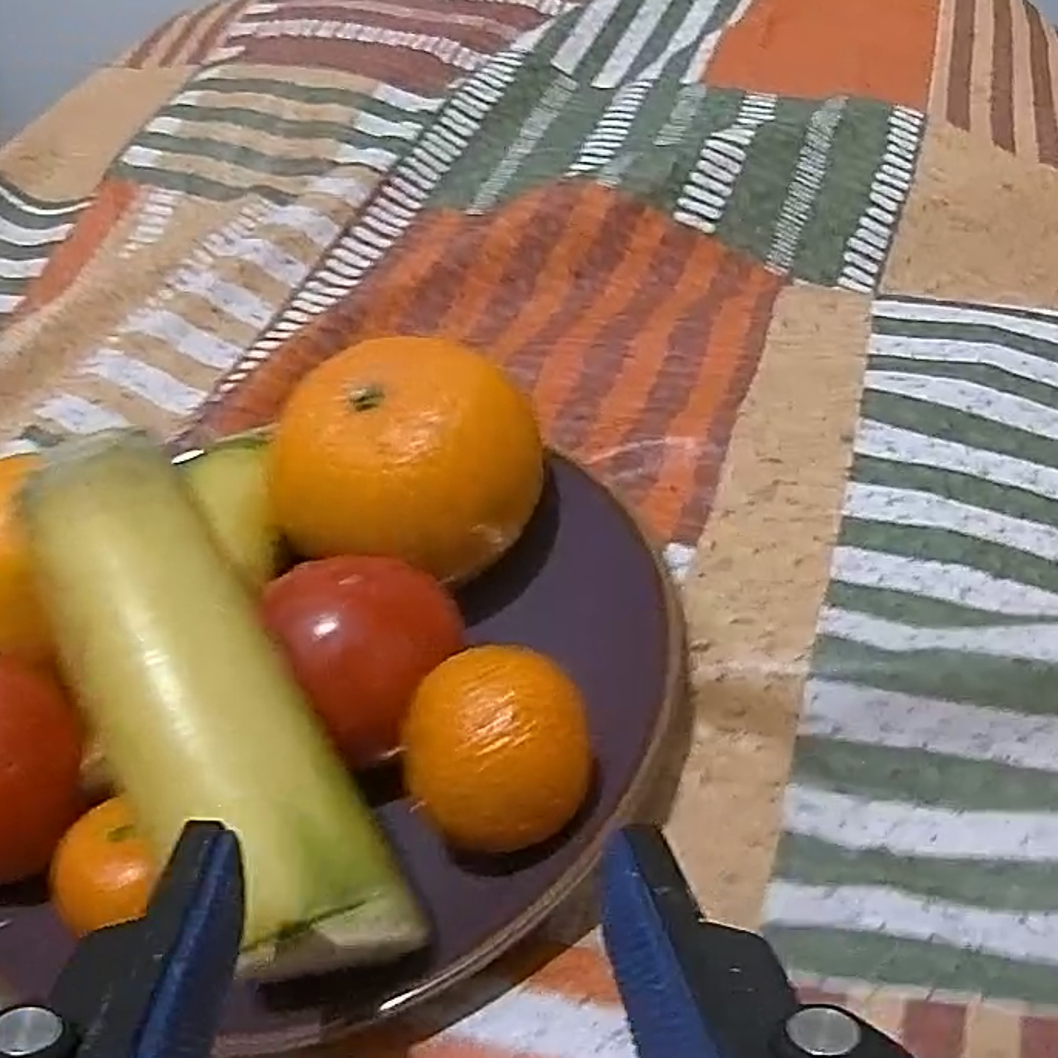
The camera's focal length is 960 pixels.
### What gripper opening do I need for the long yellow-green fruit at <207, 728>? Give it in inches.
Best guess: 1.4 inches.

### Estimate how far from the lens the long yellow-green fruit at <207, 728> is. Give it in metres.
Looks like 0.154 metres.

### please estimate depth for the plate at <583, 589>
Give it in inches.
Looks like 8.6 inches.

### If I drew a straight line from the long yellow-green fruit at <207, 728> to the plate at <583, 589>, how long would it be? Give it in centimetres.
About 10.0 centimetres apart.

